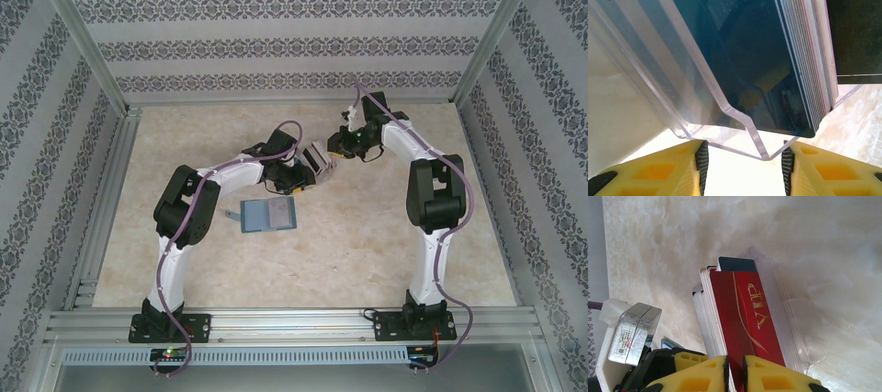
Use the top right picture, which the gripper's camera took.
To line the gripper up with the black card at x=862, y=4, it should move 33mm right and 62mm up.
